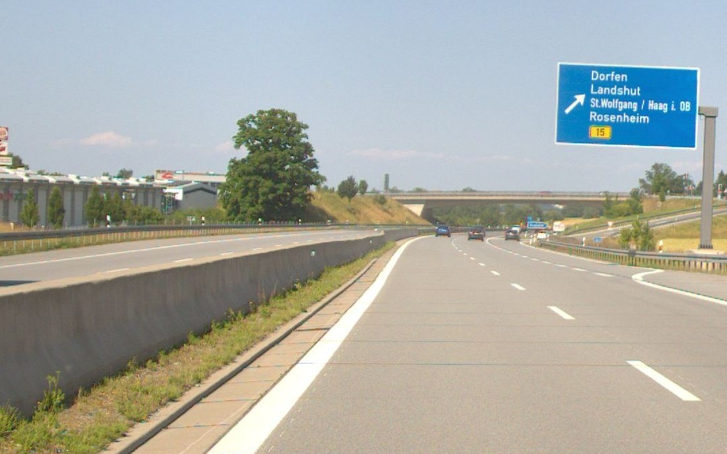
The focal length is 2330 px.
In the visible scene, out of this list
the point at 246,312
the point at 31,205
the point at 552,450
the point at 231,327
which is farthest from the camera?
the point at 31,205

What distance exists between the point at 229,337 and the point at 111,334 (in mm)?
7172

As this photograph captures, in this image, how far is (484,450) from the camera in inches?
610

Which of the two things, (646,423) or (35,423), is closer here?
(35,423)

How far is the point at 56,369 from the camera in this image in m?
18.0

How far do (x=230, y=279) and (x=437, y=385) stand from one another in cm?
1072

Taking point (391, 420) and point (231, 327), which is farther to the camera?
point (231, 327)

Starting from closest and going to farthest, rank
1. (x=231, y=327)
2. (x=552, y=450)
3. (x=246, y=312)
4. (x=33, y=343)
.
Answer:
(x=552, y=450)
(x=33, y=343)
(x=231, y=327)
(x=246, y=312)

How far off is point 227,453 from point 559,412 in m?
4.43

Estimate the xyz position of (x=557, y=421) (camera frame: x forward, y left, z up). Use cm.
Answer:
(1804, -151, -150)

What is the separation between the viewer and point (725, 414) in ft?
61.7

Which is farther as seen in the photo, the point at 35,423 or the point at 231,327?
the point at 231,327

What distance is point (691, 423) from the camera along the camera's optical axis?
1798 cm

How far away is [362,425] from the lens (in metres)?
17.5

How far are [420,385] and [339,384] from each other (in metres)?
0.76

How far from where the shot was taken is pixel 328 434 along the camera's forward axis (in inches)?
657

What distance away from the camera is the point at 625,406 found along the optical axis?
19291 millimetres

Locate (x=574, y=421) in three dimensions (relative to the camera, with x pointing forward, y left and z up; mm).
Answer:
(17939, -1624, -1493)

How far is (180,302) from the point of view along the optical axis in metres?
26.3

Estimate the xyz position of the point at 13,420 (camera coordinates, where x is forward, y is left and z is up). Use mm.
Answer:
(15167, 2250, -1247)

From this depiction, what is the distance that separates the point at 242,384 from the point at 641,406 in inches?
177

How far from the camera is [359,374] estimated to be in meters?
23.2

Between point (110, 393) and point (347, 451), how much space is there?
4135 mm
